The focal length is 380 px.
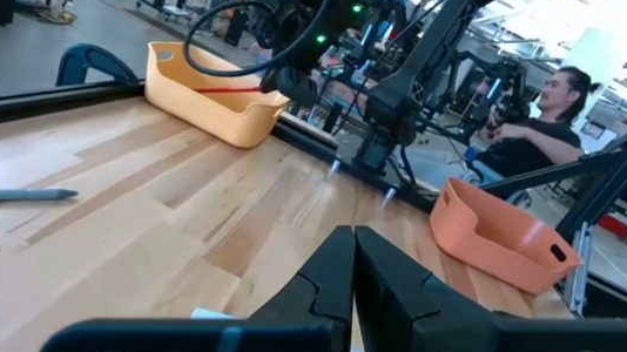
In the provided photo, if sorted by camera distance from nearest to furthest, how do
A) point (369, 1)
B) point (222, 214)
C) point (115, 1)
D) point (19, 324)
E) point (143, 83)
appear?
point (19, 324)
point (222, 214)
point (369, 1)
point (143, 83)
point (115, 1)

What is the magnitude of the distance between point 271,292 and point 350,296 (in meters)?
0.27

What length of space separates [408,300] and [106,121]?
0.48m

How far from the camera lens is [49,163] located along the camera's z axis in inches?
13.62

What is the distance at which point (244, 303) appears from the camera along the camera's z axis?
29.7 centimetres

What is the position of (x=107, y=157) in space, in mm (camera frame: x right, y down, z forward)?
(-211, -18, 393)

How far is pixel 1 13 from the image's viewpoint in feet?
9.37

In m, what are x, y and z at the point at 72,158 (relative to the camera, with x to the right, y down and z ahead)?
(-0.230, -0.016, 0.367)

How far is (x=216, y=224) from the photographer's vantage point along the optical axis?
373mm

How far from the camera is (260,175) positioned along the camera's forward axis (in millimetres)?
510

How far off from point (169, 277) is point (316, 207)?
0.794ft

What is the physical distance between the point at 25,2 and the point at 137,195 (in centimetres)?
400.5

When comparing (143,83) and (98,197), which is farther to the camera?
(143,83)

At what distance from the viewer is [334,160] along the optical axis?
2.181ft

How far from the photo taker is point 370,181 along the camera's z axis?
0.66m

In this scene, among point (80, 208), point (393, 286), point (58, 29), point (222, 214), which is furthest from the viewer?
point (58, 29)

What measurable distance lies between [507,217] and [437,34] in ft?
1.06

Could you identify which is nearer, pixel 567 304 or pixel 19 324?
pixel 19 324

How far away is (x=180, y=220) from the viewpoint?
35.6 centimetres

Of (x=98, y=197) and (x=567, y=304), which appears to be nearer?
(x=98, y=197)

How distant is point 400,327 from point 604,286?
0.80 metres

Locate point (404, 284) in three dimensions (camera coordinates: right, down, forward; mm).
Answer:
(17, 20, 70)

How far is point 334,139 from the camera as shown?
2.495 ft
